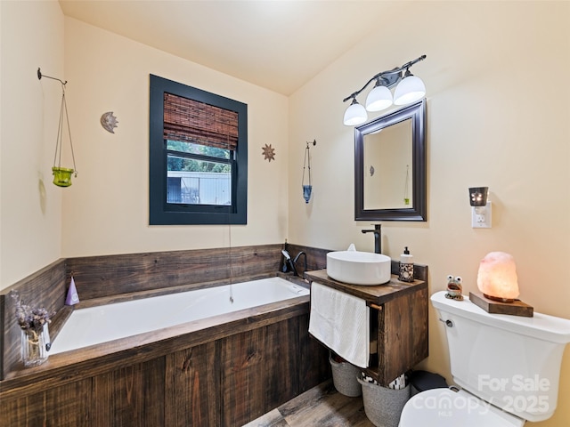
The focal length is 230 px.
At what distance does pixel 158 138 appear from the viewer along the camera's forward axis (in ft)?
6.65

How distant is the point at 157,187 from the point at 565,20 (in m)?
2.59

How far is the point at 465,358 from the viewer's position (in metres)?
1.11

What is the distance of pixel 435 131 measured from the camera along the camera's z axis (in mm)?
1431

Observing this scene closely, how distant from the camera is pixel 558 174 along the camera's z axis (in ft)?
3.32

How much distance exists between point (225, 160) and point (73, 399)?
2.00 meters

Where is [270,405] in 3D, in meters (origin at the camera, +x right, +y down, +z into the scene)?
(-0.10, 1.28, 1.56)

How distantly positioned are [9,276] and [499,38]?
102 inches

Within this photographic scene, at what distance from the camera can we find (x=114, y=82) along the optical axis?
1864mm

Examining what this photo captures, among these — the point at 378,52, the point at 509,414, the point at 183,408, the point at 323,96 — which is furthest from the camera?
the point at 323,96

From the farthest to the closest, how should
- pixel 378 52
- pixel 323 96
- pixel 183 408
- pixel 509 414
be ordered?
pixel 323 96
pixel 378 52
pixel 183 408
pixel 509 414

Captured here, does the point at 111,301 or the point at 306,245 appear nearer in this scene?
the point at 111,301

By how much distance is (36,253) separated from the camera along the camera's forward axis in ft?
4.28

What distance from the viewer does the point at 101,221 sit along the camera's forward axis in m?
1.82

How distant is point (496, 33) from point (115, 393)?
8.50 feet

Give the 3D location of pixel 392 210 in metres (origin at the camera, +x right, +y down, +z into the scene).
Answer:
(0.76, -0.02, 1.66)

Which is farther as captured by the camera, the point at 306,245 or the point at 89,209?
the point at 306,245

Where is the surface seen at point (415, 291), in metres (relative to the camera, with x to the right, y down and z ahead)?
(0.78, 0.46, 1.39)

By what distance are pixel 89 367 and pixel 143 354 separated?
21 centimetres

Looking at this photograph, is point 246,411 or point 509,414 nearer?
point 509,414

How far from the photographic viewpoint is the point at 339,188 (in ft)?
6.88

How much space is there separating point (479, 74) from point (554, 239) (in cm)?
90

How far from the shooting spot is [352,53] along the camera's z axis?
1968 mm
